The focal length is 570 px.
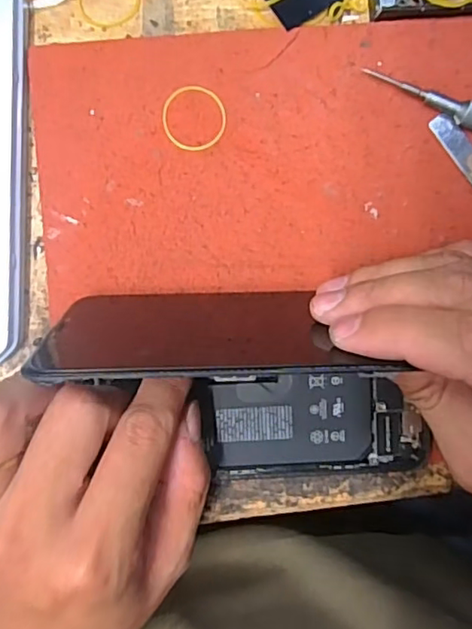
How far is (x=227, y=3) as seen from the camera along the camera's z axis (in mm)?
252

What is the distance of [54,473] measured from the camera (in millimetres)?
207

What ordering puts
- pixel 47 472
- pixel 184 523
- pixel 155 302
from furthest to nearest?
pixel 155 302 → pixel 184 523 → pixel 47 472

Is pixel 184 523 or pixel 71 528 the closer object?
pixel 71 528

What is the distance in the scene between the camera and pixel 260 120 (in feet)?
0.833

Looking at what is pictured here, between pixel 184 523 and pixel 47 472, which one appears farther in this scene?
pixel 184 523

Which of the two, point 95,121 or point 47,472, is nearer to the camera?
point 47,472

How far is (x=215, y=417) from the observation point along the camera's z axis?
262 mm

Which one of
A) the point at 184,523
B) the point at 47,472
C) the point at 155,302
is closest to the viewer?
the point at 47,472

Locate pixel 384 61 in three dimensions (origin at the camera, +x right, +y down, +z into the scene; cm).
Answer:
(6.8, -11.6, 25.0)

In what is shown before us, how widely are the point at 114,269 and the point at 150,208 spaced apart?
0.105ft

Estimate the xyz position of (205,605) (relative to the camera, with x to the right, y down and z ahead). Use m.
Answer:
(-0.017, 0.160, 0.339)

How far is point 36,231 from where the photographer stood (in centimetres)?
26.6

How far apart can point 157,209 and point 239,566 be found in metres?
0.219

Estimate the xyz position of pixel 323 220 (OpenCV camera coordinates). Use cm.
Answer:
(4.0, -4.3, 25.9)

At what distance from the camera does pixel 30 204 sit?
26.3 cm

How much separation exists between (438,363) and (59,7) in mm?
224

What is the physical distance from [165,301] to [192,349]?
3.0cm

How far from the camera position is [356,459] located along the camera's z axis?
26.5cm

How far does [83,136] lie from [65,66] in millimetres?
32

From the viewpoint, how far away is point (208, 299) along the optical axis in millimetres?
267

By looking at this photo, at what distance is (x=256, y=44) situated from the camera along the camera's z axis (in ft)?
0.819

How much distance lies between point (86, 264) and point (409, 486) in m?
0.182
